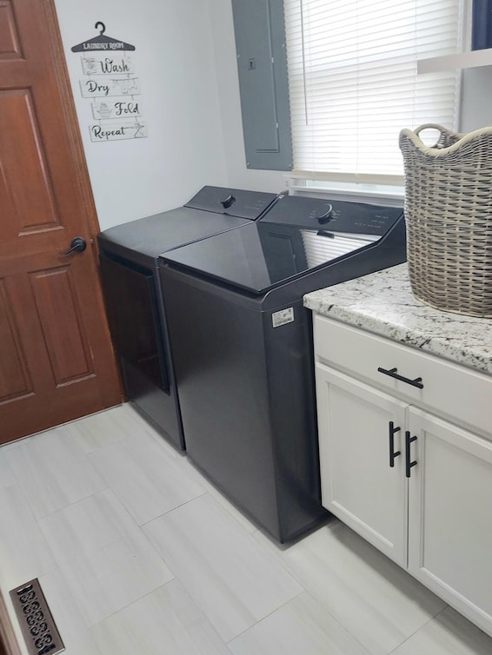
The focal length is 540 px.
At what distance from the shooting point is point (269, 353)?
1.61m

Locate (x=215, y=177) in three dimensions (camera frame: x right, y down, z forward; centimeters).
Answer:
(-17, -81, 292)

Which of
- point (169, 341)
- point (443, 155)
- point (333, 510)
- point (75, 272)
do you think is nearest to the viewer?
point (443, 155)

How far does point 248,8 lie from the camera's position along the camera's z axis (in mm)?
2397

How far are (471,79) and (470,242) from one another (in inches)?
28.8

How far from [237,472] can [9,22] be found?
204 centimetres

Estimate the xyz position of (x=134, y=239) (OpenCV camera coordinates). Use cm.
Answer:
(-49, -39, 240)

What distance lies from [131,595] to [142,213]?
1.75 m

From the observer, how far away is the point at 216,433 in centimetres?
204

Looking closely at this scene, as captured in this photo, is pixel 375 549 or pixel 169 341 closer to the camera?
pixel 375 549

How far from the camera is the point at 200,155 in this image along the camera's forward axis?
2.83 metres

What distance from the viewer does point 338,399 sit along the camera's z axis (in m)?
1.62

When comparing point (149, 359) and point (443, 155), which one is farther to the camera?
point (149, 359)

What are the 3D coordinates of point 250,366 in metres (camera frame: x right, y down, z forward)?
(0.01, 0.12, 1.69)

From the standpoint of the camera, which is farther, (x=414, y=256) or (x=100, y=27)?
(x=100, y=27)

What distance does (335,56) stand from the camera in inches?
83.2

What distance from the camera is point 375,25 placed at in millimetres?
1919

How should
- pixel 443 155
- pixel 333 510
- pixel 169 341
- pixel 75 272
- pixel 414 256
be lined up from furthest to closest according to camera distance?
pixel 75 272 > pixel 169 341 > pixel 333 510 > pixel 414 256 > pixel 443 155

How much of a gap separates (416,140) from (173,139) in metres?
1.73

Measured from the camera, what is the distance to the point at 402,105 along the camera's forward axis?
75.4 inches

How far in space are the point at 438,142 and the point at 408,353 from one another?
26.6 inches

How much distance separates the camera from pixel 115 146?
8.48 feet

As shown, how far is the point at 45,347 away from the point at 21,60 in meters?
1.28
